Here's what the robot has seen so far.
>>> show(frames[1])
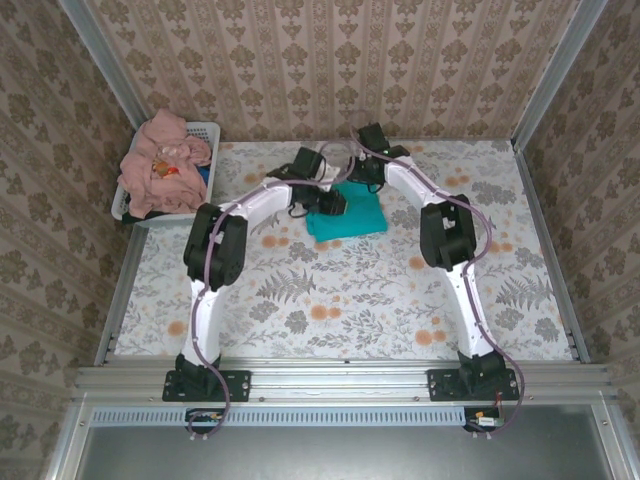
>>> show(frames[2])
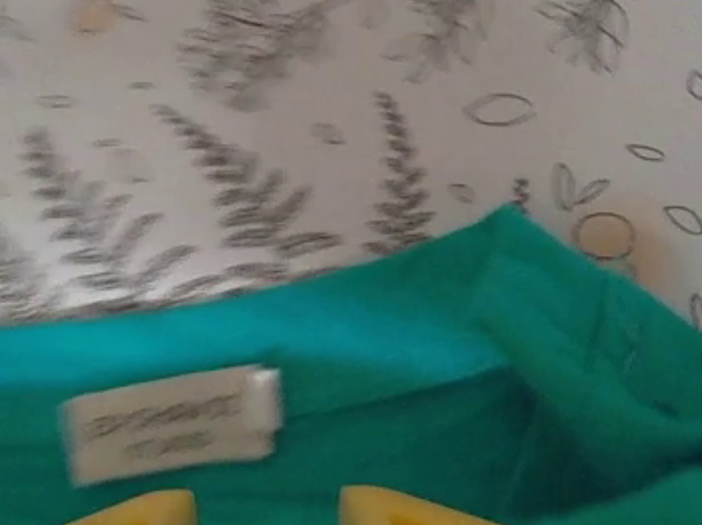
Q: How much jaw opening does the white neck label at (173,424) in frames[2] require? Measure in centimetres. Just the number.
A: 1.6
